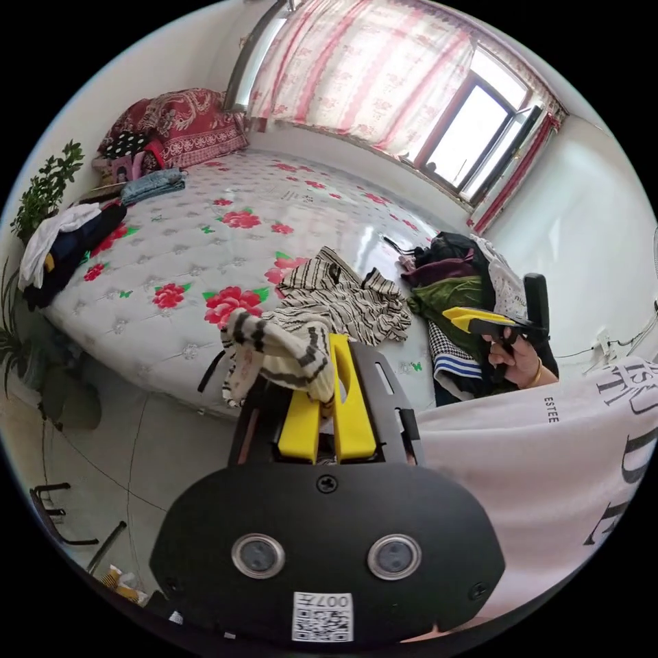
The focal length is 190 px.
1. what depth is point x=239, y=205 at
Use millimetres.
612
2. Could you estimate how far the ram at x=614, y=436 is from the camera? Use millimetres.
ram not found
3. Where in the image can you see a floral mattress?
x=205, y=254
